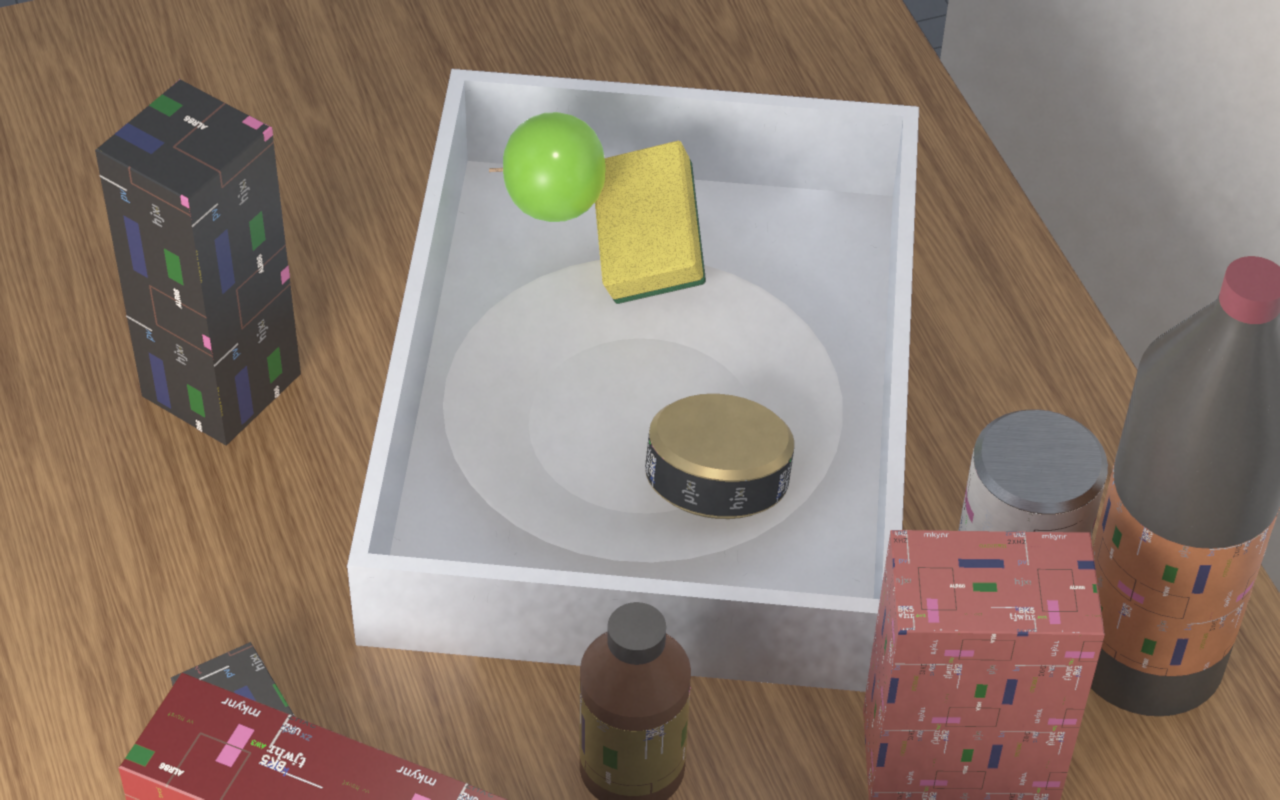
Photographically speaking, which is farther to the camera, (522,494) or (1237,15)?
(1237,15)

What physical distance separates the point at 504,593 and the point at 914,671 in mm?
242

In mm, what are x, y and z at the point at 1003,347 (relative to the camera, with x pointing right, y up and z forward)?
(227, 33, 1645)

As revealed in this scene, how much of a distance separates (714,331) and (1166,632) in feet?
1.20

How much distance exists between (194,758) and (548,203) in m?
0.57

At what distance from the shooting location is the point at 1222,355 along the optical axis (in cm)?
127.6

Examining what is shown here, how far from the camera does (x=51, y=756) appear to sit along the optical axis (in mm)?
1437

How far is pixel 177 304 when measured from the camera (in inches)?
59.15

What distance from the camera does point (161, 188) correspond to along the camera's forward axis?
1429mm

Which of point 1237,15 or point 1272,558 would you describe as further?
point 1272,558

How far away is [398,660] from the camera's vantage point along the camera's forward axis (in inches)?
58.37

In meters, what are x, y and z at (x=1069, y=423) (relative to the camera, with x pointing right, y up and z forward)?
(0.239, -0.013, 1.462)

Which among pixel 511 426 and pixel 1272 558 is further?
pixel 1272 558

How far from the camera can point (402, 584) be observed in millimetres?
1440

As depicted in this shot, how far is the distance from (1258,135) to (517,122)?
48.8 cm

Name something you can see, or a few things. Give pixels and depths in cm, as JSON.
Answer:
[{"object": "plate", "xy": [598, 392], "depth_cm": 160.5}, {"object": "box", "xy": [980, 664], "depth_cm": 132.1}]

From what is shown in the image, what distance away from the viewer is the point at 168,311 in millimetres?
1514

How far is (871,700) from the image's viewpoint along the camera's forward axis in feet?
4.67
